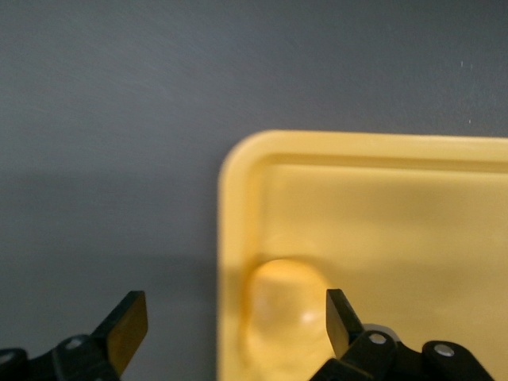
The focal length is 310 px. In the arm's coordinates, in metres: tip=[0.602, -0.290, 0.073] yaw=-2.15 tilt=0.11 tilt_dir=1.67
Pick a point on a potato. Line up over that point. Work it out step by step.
Potato: at (287, 313)
Where the gripper would land: (249, 268)
Gap right in the picture ≈ 0.027 m
Gap up in the picture ≈ -0.018 m
Picture right, in the arm's axes = (cos(yaw), sin(yaw)) = (cos(-2.15), sin(-2.15)) = (-0.547, -0.837)
Picture up, in the arm's axes = (-sin(yaw), cos(yaw)) = (0.837, -0.547)
Move = gap right × picture right + gap up × picture up = 0.027 × (-0.547, -0.837) + (-0.018) × (0.837, -0.547) = (-0.030, -0.013) m
Target = tip + move = (0.602, -0.290) + (-0.030, -0.013) = (0.572, -0.303) m
Distance to move = √((-0.030)² + (-0.013)²) = 0.033 m
Lined up already (within 0.02 m)? 0.033 ≥ 0.02, so no
